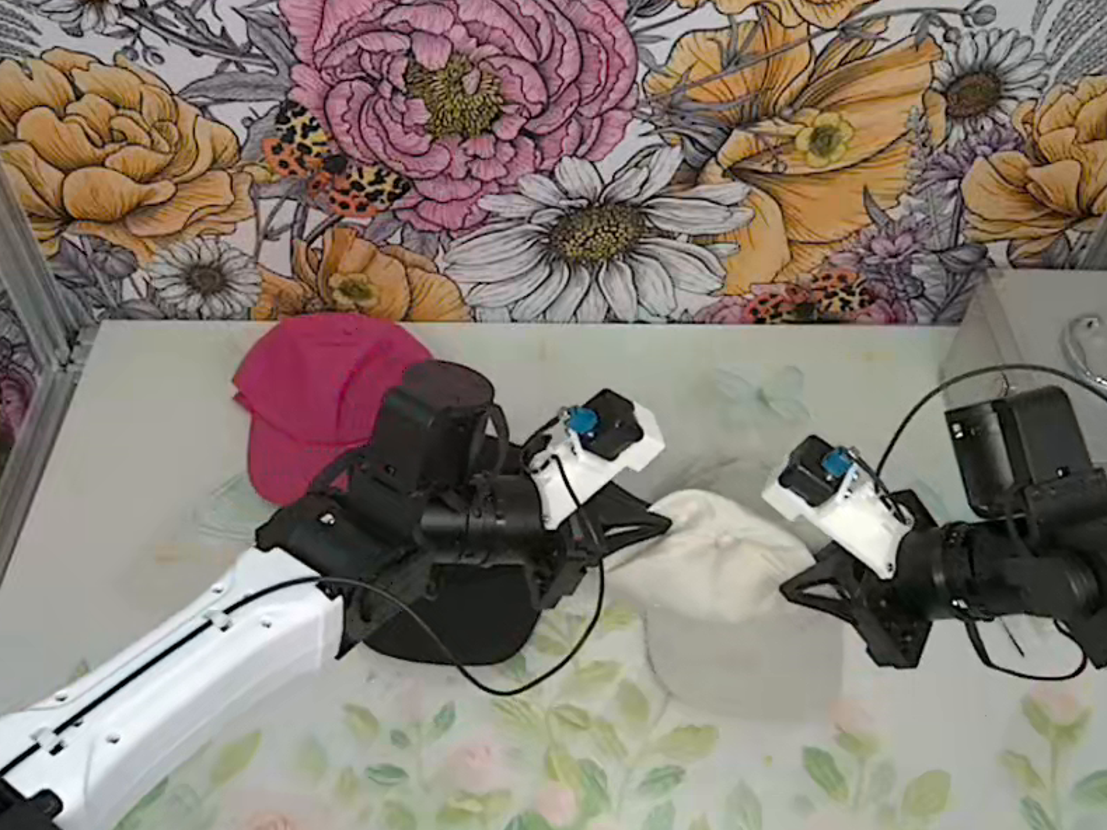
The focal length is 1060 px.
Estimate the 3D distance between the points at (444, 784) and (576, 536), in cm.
34.5
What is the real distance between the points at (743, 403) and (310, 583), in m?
0.726
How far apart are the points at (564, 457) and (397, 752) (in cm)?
40.6
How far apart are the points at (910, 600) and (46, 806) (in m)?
0.482
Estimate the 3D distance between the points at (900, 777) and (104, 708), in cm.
68.7
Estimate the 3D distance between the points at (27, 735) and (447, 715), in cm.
52.1
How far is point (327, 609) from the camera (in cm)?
55.6
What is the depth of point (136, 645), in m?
0.510
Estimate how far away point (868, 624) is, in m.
0.653
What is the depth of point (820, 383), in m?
1.203
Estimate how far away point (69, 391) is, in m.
1.199
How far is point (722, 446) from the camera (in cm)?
114.4
